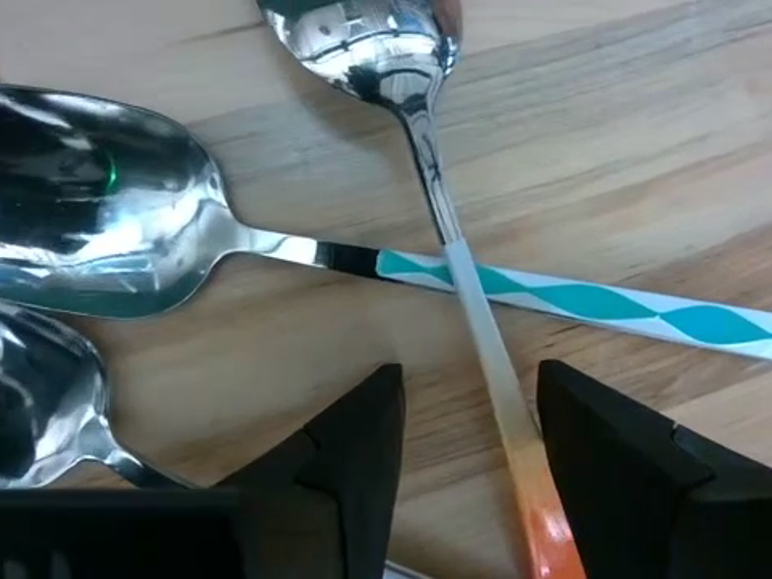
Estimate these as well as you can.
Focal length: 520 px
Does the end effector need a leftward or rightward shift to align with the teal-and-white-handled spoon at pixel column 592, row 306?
Right, as far as I can tell.
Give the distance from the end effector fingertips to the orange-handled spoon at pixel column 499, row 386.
It's 0.007 m.
